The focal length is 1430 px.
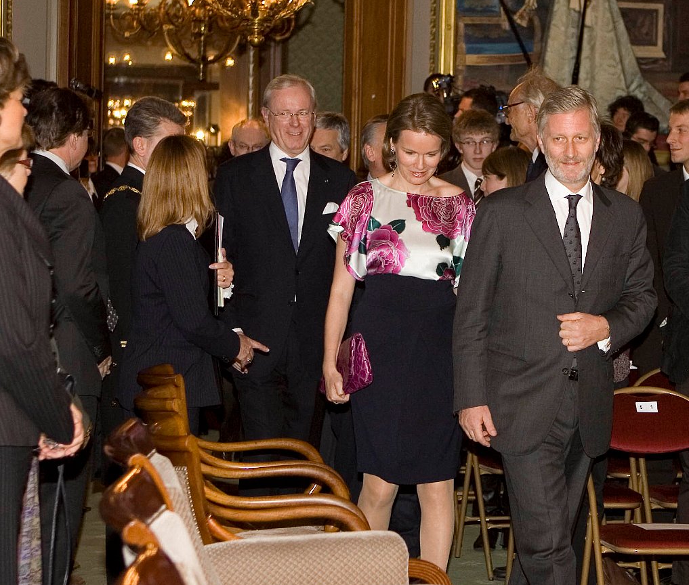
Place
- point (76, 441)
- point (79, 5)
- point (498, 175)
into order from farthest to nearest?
point (79, 5) > point (498, 175) > point (76, 441)

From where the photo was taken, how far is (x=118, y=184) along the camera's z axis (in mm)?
6194

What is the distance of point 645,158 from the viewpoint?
6.65 metres

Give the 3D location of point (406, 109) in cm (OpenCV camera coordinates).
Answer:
(20, -60, 470)

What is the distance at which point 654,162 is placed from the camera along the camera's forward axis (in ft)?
24.5

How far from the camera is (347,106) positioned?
39.0 feet

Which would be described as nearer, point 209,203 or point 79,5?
point 209,203

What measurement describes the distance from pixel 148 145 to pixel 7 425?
2921 mm

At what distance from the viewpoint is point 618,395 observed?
16.3 ft

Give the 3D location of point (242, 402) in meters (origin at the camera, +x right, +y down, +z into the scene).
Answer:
(-0.41, 0.44, 5.68)

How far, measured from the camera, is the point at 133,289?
18.2ft

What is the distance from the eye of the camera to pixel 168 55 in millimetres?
16587

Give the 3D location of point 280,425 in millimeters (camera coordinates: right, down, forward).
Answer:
(-260, 535, 5754)

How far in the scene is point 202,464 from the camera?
4343 millimetres

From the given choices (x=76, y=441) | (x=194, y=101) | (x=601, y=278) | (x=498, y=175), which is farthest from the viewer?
(x=194, y=101)

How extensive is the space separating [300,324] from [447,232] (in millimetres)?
1140

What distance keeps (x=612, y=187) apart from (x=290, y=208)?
127cm

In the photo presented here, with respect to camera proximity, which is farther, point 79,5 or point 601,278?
point 79,5

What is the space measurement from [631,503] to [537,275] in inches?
63.6

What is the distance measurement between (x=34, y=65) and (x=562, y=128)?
26.0 feet

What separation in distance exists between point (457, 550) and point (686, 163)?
202 cm

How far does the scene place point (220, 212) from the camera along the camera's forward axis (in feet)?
19.0

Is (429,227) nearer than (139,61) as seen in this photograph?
Yes
